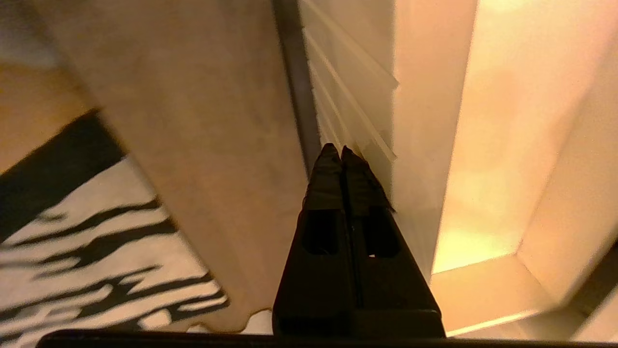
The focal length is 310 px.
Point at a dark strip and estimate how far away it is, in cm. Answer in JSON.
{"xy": [82, 151], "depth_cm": 47.6}
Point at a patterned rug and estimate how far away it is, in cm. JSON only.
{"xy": [102, 268], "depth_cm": 62.1}
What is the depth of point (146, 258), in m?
0.64
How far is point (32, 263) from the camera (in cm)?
57.1
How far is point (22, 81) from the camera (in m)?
0.40
